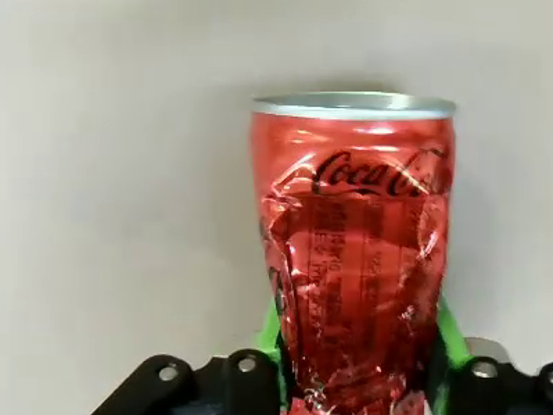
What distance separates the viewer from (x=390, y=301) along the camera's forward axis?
11.5cm

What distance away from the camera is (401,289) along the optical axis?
0.374 feet

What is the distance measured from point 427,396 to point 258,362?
0.048 m

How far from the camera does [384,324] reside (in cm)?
11.6

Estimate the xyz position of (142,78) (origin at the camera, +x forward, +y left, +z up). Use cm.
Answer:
(14.2, 4.0, 3.8)

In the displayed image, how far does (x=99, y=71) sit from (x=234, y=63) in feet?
0.138

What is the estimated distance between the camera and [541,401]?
3.67 inches

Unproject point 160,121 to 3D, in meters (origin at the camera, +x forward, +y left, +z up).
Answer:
(0.145, 0.035, 0.025)

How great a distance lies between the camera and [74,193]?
0.152 metres

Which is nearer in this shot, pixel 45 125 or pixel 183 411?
pixel 183 411

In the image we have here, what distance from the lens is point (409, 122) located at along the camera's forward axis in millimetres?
105

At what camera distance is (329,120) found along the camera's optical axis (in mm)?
106

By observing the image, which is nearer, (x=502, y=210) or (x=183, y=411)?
(x=183, y=411)

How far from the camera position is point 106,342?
16.5cm

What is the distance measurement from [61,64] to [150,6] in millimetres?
33

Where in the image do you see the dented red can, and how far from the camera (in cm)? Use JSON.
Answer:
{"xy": [354, 249], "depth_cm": 11.2}

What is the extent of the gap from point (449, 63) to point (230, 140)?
6.8 cm
